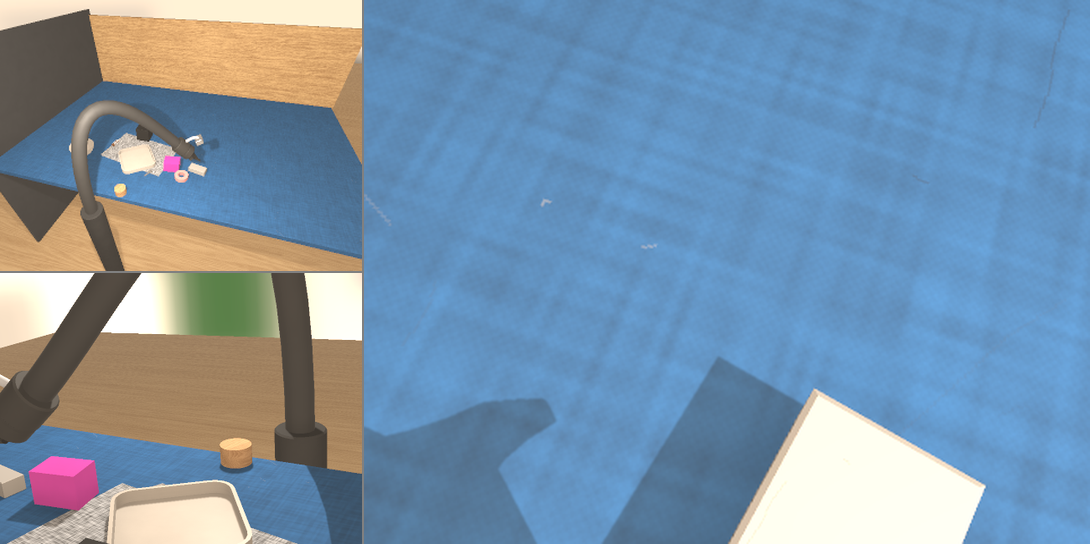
<question>If I'm looking through this camera, how far away is the point at x=648, y=101? Tell me briefly.</question>
<answer>Close to 0.204 meters.</answer>
<question>In this picture, how far from the camera is the point at x=791, y=291? Tell me briefly.</question>
<answer>The depth is 0.183 meters.</answer>
<question>Next, the distance between the point at x=765, y=486 and the point at x=725, y=366. Tell me briefly.</question>
<answer>~0.041 meters</answer>
<question>Calculate the distance from the point at x=614, y=337 to the point at x=478, y=234. Tell me briefly.</question>
<answer>Somewhere around 0.043 meters.</answer>
<question>Work out how far the point at x=725, y=366 is from the camera's viewpoint. Tell me briefly.</question>
<answer>Roughly 0.174 meters from the viewpoint.</answer>
<question>Can you estimate how far the point at x=648, y=101 is from the point at x=791, y=291? Tell me briefly.</question>
<answer>Roughly 0.067 meters in a straight line.</answer>
<question>Ranking the point at x=765, y=486 and the point at x=478, y=234 by distance from the camera, which comes out farther? Tell me briefly.</question>
<answer>It's the point at x=478, y=234.</answer>
<question>The point at x=1074, y=265 is less than 0.1 meters from camera, true? Reply YES or NO.</question>
<answer>NO</answer>
